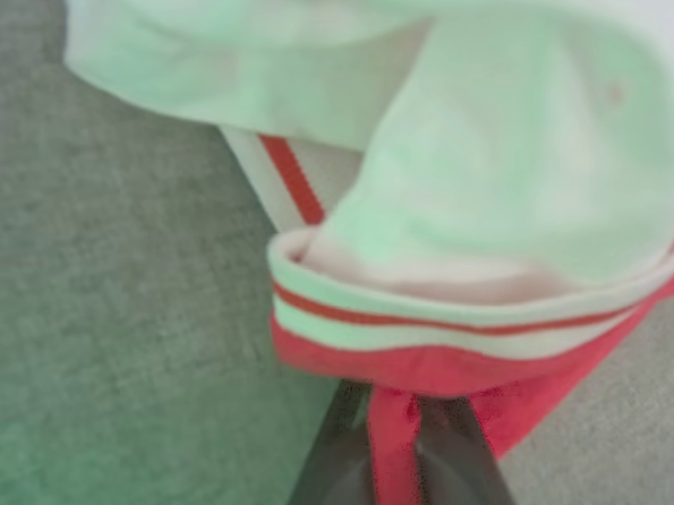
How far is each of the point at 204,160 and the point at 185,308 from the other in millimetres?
26

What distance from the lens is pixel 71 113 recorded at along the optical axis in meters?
0.10

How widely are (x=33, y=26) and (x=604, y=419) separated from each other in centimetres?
14.7

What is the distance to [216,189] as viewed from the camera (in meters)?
0.10

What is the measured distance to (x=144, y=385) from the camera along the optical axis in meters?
0.10

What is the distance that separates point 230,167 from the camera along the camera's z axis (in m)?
0.10

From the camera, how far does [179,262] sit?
0.326 feet

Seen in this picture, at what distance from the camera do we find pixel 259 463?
0.340ft

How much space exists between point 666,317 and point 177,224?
0.13 meters

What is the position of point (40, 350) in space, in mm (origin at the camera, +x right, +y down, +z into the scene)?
(-46, 15, 93)

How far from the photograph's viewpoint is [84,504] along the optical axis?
0.310 ft

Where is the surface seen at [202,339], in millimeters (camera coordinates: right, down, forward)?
(-23, 15, 100)

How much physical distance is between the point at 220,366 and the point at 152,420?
0.046 ft

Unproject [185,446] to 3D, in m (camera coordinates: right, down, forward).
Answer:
(-0.026, 0.034, 0.099)

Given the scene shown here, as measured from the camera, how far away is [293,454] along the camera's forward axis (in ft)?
0.35

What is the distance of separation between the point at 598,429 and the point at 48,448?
12.1cm

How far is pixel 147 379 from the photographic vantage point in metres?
0.10
